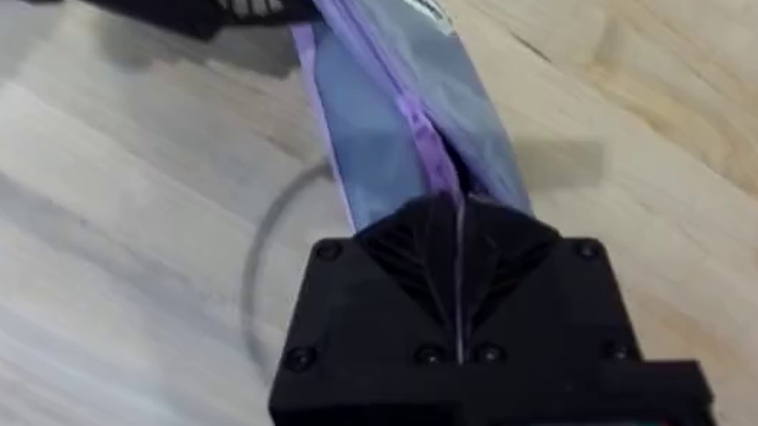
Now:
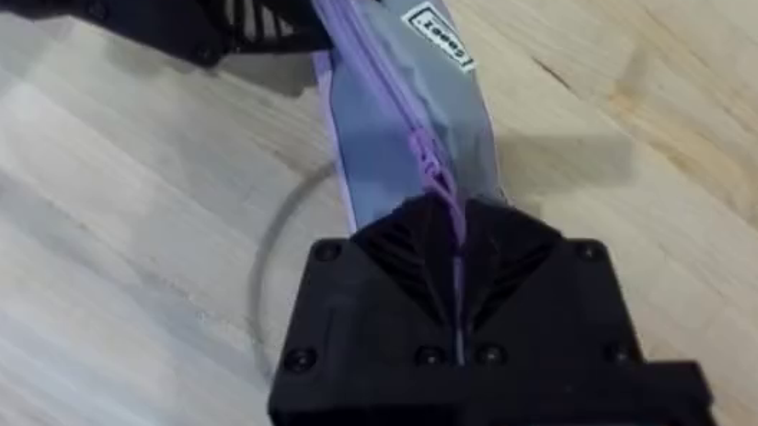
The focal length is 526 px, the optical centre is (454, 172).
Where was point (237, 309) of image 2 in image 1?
[241, 291]
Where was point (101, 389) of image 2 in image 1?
[111, 379]
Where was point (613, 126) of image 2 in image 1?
[591, 94]
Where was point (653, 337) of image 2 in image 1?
[641, 292]
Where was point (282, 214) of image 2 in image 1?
[279, 197]
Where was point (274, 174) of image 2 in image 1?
[269, 159]
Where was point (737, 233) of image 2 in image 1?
[713, 188]
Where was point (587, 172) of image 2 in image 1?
[570, 139]
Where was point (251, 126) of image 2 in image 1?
[244, 113]
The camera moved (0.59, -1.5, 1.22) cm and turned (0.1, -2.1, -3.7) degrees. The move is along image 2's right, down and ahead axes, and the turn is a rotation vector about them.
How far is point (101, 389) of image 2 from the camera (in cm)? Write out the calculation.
In image 1: (111, 379)
Lens distortion: small
With the camera's turn undone = (111, 379) rotated by (-0.1, 2.1, 3.7) degrees = (125, 354)
Parallax in y = 354 - 389 = -35 px
Pixels from centre = 354 - 172 = 182 px
Depth = (focal length · move down - pixels from centre · move ahead) / parallax = (526 · (-1.5) - 182 · 1.22) / (-35) = (-789 - 222.04) / (-35) = -1011.04 / (-35) = 28.9 cm
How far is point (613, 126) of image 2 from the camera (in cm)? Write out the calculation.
In image 1: (591, 94)
Lens distortion: small
With the camera's turn undone = (591, 94) rotated by (-0.1, 2.1, 3.7) degrees = (617, 104)
Parallax in y = 104 - 126 = -22 px
Pixels from centre = 104 - 172 = -68 px
Depth = (focal length · move down - pixels from centre · move ahead) / parallax = (526 · (-1.5) - (-68) · 1.22) / (-22) = (-789 - (-82.96)) / (-22) = -706.04 / (-22) = 32.1 cm
